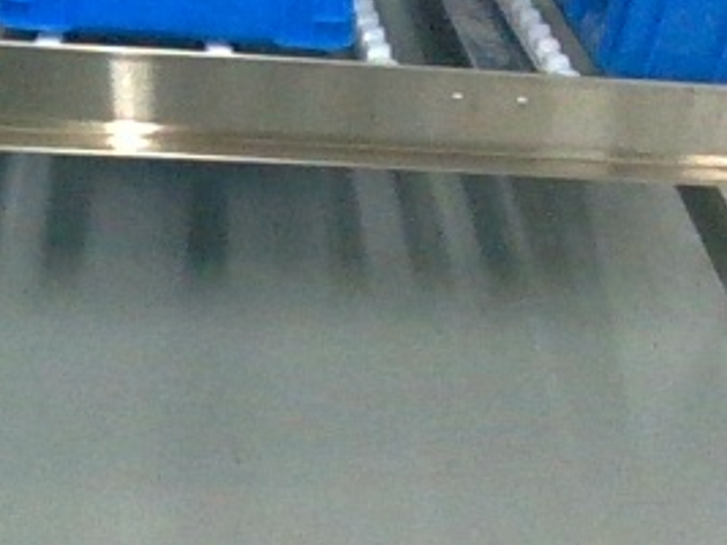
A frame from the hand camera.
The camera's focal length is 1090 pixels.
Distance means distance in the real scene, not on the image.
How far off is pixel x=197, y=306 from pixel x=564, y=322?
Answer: 0.42 m
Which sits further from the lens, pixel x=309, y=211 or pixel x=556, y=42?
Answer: Pixel x=309, y=211
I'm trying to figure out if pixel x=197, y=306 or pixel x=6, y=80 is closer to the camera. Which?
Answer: Pixel x=6, y=80
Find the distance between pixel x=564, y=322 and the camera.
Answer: 1.27 m
